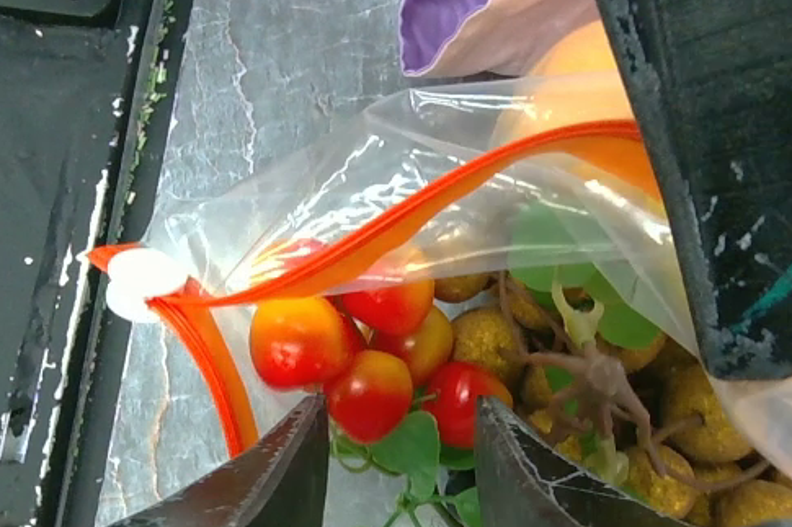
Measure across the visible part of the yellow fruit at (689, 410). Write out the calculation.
True span ≈ 2.7 cm
Endpoints: (670, 380), (722, 462)
Apparent span = √((722 − 670)² + (462 − 380)²) = 97 px
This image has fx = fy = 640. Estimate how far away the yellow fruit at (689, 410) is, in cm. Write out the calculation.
Depth = focal length × true span / apparent span = 640 × 2.7 / 97 = 17.8 cm
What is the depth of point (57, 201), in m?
0.262
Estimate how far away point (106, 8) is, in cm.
27.3
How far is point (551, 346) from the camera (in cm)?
19.3
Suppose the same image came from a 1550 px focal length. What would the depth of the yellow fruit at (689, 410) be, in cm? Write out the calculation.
Depth = focal length × true span / apparent span = 1550 × 2.7 / 97 = 43.1 cm
